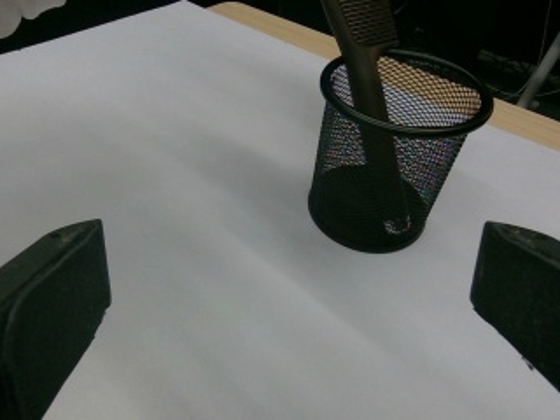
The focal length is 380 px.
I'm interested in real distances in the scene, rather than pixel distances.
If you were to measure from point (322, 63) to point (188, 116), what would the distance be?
0.579 ft

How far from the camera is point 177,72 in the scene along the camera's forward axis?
40.1 centimetres

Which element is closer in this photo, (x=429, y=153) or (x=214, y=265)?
(x=429, y=153)

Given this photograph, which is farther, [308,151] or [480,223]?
[308,151]

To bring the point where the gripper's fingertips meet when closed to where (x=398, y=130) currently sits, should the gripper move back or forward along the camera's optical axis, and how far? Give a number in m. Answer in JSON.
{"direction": "forward", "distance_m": 0.069}

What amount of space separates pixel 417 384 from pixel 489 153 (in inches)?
8.75

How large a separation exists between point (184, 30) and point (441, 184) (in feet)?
1.277

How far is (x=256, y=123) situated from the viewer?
346 mm

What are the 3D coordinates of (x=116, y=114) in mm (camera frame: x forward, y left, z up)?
(344, 152, 89)

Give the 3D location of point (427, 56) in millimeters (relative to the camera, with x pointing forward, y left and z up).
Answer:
(231, -88, 91)

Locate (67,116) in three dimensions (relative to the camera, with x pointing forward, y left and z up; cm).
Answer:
(33.8, 19.7, 8.7)

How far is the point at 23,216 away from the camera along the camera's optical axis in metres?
0.255

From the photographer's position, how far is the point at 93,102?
35.5 cm

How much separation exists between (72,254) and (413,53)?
0.227 metres

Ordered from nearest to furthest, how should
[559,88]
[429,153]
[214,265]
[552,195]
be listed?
[429,153] < [214,265] < [552,195] < [559,88]

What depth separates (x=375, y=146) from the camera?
19.5cm

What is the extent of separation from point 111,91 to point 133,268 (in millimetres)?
220

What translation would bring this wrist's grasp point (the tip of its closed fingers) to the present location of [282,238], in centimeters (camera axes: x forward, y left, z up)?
(14.4, 0.0, -1.3)

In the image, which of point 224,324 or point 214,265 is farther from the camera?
point 214,265

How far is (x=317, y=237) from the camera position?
26.0 cm

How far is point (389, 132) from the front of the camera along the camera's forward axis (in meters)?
0.183

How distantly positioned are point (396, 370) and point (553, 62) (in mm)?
1552

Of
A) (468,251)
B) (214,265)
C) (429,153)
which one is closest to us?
(429,153)

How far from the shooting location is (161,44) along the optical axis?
1.460 ft

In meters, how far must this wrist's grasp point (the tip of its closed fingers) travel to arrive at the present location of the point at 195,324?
0.124

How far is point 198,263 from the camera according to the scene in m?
0.239

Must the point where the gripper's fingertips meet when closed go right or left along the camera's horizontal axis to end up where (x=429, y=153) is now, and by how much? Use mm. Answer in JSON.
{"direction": "right", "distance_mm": 74}
